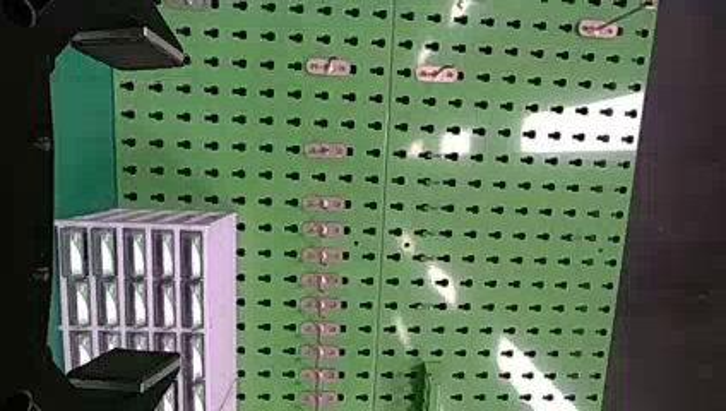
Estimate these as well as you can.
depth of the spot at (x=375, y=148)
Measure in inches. 27.4 inches.
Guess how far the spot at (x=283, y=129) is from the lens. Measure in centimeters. 68.5 centimeters.
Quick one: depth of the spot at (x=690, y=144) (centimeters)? 154.0 centimeters.
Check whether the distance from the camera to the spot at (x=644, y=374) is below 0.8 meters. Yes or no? No.
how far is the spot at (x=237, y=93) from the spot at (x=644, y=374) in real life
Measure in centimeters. 202.8 centimeters.
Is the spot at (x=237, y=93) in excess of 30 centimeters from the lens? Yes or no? Yes.
